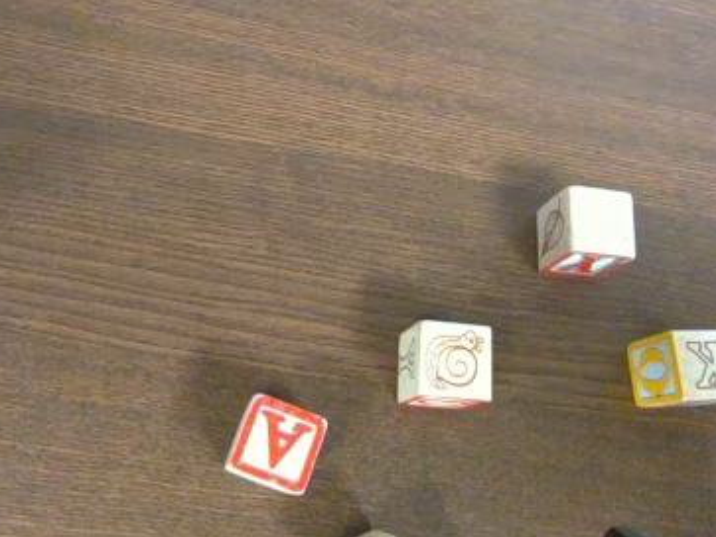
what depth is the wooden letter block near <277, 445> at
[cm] It's about 24.2cm away.
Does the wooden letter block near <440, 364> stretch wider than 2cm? yes
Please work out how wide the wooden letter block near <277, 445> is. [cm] Probably around 3.1cm.
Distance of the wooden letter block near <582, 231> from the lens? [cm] I'd say 28.0cm.
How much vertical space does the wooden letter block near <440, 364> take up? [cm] It's 3.2cm tall.
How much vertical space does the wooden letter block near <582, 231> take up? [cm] I'd say 3.3cm.
